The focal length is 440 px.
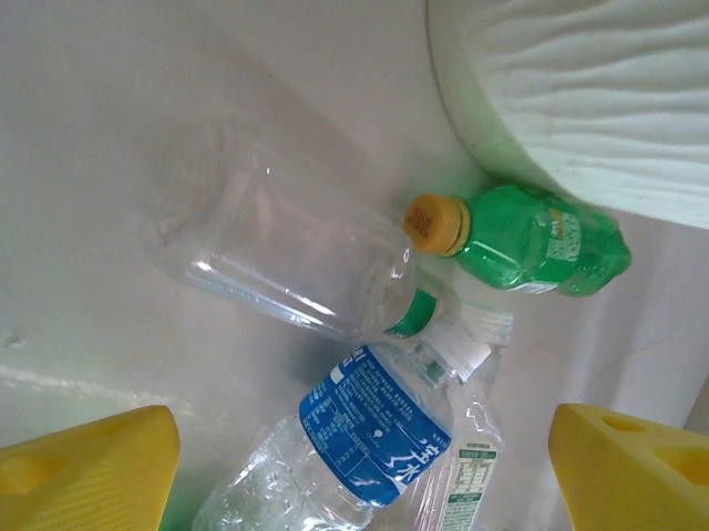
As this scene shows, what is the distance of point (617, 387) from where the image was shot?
0.45 meters

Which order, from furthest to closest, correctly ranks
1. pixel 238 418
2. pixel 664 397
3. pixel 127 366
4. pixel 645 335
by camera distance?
pixel 664 397 → pixel 645 335 → pixel 238 418 → pixel 127 366

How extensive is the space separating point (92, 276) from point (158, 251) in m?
0.03

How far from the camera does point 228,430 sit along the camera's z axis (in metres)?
0.22

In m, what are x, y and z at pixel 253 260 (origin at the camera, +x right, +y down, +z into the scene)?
(-0.048, -0.002, 0.207)

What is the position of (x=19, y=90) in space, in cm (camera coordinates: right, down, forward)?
(-11.5, -6.0, 14.8)

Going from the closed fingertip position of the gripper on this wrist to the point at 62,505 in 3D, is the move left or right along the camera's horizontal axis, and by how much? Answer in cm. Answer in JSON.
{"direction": "left", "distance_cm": 4.3}

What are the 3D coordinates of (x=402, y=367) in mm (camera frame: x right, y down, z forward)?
(21, 47, 197)

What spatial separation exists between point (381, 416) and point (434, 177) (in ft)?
0.45

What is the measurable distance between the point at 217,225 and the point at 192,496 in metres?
0.14

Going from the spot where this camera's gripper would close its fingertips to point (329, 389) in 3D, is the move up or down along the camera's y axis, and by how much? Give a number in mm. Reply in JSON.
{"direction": "down", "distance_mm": 23}

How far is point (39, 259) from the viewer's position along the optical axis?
0.16 metres

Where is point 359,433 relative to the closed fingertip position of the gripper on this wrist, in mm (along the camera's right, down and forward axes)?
(0, 37, 91)

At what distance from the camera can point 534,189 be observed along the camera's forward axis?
0.24m

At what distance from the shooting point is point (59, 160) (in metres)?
0.16

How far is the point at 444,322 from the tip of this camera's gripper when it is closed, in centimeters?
12.2

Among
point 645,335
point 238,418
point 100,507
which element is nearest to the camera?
point 100,507

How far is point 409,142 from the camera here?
237mm

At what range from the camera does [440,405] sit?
198 millimetres

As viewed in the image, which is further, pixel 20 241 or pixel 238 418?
pixel 238 418

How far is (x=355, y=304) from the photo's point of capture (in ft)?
0.79

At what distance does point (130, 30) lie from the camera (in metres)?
0.16

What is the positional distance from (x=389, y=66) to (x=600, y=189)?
0.393 ft

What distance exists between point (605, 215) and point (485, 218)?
4.18 inches

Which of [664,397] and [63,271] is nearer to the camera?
[63,271]

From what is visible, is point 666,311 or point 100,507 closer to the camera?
point 100,507

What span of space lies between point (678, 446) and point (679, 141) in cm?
12.6
